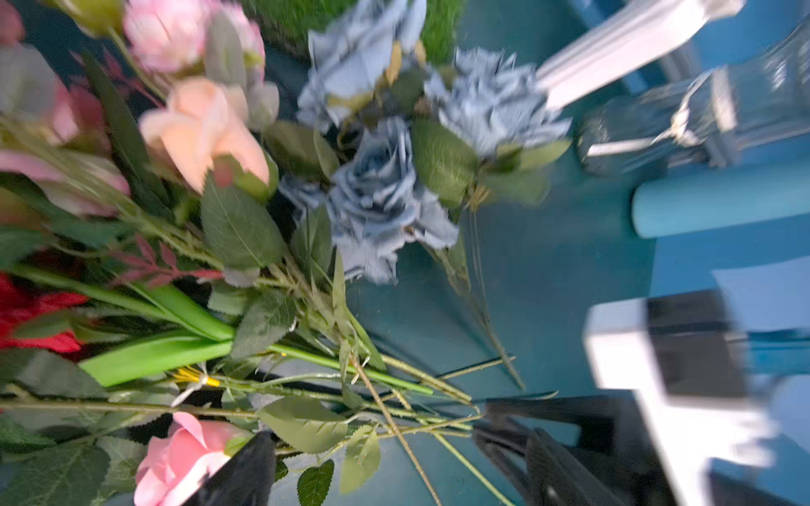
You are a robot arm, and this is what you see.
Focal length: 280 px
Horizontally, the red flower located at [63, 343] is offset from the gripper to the left.
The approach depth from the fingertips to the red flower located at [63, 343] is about 4.7 cm.
